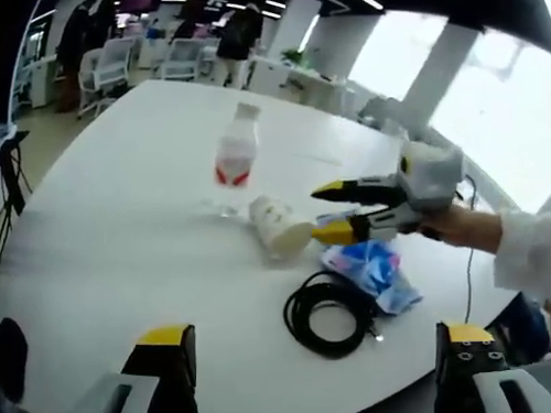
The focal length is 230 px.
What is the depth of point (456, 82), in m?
1.998
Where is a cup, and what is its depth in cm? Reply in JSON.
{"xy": [281, 227], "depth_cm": 29.5}
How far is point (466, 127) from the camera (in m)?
2.036
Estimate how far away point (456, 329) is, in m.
0.088
